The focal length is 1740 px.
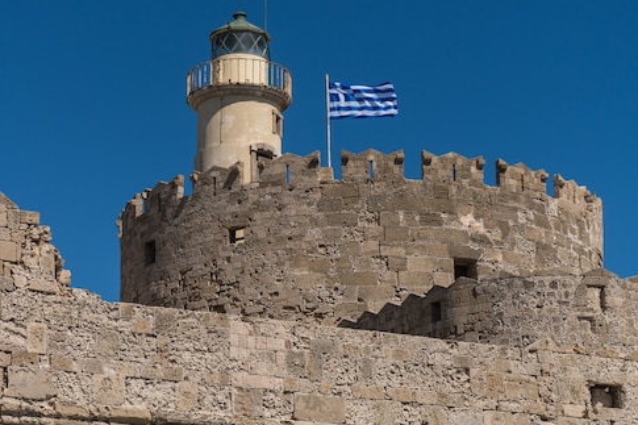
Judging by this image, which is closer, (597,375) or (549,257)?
(597,375)

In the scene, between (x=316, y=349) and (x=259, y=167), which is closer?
(x=316, y=349)

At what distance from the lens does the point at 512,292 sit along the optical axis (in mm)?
17518

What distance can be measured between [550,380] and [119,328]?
4.32 metres

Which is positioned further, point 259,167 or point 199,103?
point 199,103

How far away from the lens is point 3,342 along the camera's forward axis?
42.9 ft

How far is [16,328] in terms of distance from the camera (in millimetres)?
13165

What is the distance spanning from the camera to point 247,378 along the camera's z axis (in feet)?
46.7

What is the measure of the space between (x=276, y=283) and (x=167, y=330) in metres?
6.67

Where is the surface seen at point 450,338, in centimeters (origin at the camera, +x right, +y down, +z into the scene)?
(134, 129, 1774)

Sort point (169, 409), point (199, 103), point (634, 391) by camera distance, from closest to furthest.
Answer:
point (169, 409)
point (634, 391)
point (199, 103)

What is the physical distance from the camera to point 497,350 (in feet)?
51.4

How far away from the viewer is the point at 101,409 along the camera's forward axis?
13408mm

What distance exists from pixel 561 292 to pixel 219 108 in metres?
9.34

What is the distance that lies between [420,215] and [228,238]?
2374mm

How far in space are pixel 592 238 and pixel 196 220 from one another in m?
5.21

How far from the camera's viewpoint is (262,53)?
2708 cm

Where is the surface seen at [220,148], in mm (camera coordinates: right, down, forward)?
(-1427, -932, 25095)

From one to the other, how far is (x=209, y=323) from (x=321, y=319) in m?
6.21

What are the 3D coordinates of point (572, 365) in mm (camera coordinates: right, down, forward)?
(2346, 1410, 16073)

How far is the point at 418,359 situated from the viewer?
15206mm

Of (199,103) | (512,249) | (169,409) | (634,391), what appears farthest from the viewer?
(199,103)

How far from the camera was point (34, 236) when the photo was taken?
13517 mm
